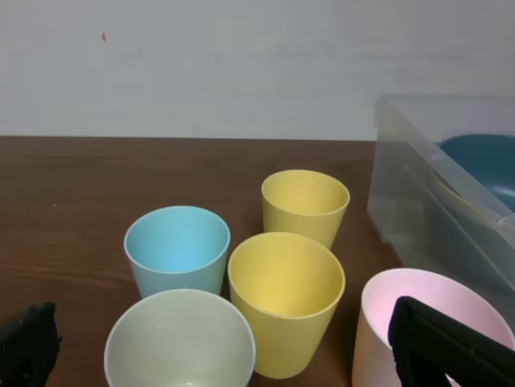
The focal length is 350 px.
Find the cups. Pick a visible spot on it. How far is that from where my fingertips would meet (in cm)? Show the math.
Where the fingertips would meet: at (213, 317), depth ≈ 9.5 cm
Cups: at (215, 349), depth ≈ 22.0 cm
Ahead = object depth − fingertip depth = 22.0 − 9.5 = 12.5 cm
Right of the fingertips ≈ 0.0 cm
Down from the fingertips ≈ 6.5 cm
Total distance = √(ahead² + right² + down²) = √(12.5² + 0.0² + 6.5²) = 14.1 cm
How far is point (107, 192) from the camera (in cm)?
45.6
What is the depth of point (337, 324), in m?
0.290
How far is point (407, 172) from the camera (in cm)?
30.0
